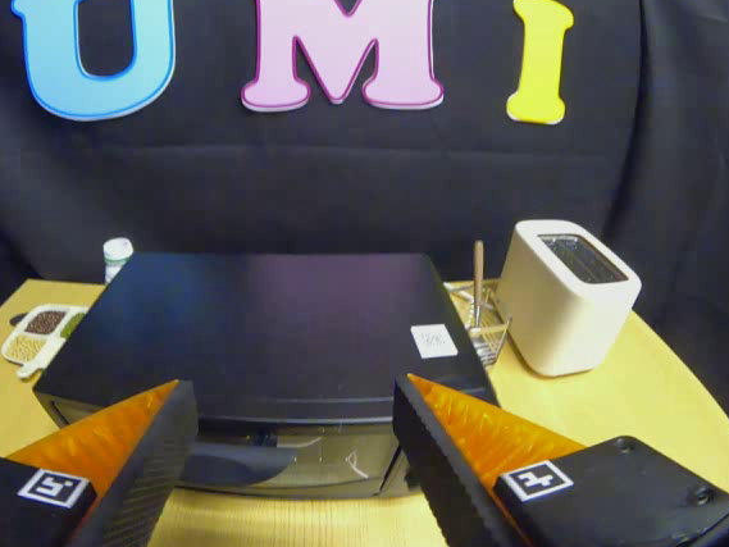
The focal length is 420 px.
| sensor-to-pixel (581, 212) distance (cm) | 97.9 |
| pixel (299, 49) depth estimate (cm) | 64.3 |
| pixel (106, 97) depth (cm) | 60.3 |
